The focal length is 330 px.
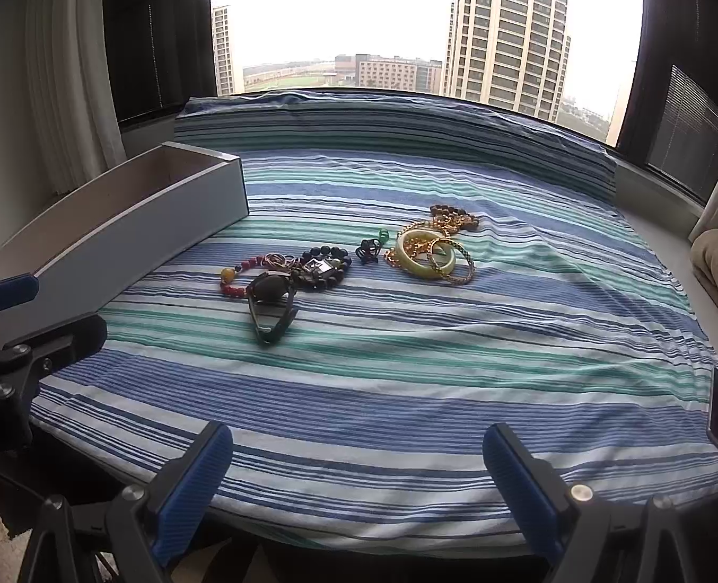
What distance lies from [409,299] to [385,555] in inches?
10.16

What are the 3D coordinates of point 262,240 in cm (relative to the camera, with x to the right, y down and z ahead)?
(-13.5, -7.4, 44.3)

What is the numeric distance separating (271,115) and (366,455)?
2.548 feet

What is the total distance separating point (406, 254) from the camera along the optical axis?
1.370 feet

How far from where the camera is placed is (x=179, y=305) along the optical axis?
346mm

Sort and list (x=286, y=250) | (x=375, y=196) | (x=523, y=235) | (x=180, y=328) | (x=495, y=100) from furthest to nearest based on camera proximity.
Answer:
1. (x=495, y=100)
2. (x=375, y=196)
3. (x=523, y=235)
4. (x=286, y=250)
5. (x=180, y=328)

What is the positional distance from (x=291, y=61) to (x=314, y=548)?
104.6 cm

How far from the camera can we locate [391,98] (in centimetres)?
70.2

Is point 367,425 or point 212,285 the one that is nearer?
point 367,425

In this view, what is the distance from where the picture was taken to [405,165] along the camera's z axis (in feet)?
2.188

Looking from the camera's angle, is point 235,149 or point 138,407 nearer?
point 138,407

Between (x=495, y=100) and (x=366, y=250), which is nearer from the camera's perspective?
(x=366, y=250)

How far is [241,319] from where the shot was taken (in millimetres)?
332

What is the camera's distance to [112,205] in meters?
0.525

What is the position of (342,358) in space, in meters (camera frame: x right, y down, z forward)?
(-0.015, 0.062, 0.299)

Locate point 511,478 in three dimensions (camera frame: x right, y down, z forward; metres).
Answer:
(0.049, 0.058, 0.083)

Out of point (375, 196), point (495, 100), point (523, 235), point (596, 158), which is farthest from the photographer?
point (495, 100)

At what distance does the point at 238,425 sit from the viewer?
0.244m

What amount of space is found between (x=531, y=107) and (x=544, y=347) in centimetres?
79.6

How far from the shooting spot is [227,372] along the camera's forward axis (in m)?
0.282

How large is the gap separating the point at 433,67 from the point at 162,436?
38.46 inches

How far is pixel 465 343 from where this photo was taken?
1.033 ft

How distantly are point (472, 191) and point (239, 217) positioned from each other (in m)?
0.420
